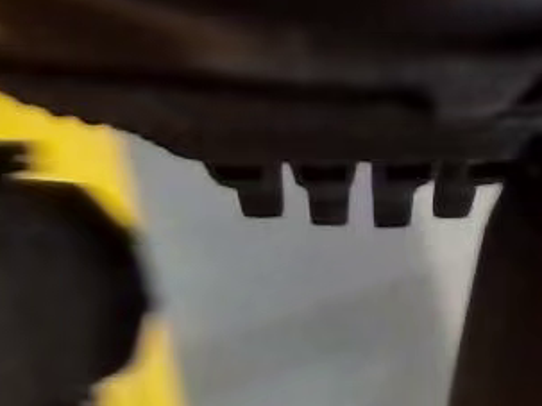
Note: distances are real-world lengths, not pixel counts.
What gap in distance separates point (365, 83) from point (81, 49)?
2.8 centimetres

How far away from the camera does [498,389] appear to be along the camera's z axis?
0.058 metres

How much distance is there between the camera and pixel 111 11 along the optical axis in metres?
0.054

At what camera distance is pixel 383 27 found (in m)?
0.048

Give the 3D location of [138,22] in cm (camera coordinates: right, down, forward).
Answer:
(-1.2, -1.6, 5.4)

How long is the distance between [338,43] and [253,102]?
0.013 metres

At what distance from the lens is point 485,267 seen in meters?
0.065

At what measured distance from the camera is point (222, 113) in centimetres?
6.4

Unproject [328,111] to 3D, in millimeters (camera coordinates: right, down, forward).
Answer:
(6, -10, 60)

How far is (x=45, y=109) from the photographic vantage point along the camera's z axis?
7.0 centimetres

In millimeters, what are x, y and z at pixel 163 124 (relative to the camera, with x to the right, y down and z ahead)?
(-12, -9, 68)

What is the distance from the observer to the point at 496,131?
5.9 cm

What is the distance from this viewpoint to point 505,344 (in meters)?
0.057

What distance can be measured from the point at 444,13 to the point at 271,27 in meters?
0.016

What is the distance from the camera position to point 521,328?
0.176ft
